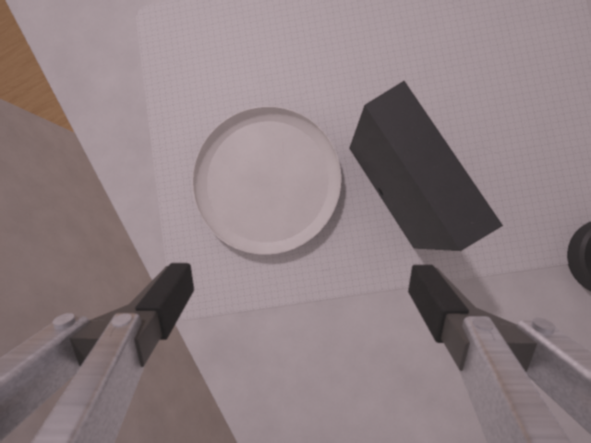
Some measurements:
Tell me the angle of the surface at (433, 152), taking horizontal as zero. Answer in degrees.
0 deg
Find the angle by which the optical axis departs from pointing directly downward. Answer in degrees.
5 deg
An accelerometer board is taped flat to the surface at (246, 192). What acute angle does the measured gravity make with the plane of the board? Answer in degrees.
90 deg
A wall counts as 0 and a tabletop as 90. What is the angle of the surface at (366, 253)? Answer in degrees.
90 deg
